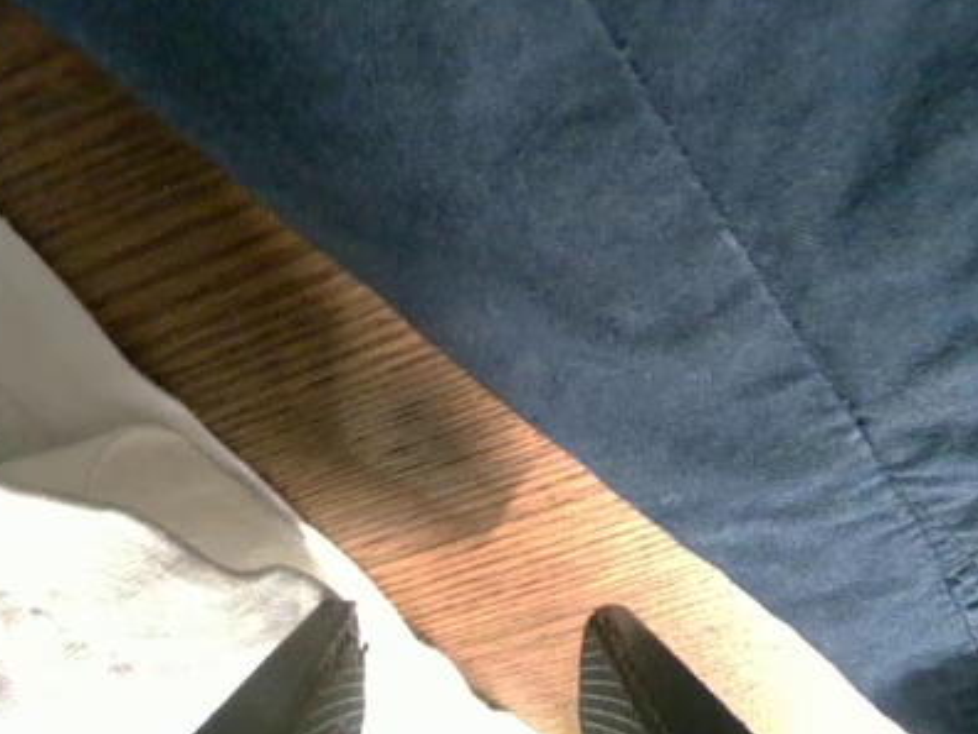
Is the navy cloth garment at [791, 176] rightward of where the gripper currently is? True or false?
true
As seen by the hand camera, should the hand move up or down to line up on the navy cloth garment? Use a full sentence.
Per the wrist feed, pointing the jaws at the navy cloth garment needs a move up.
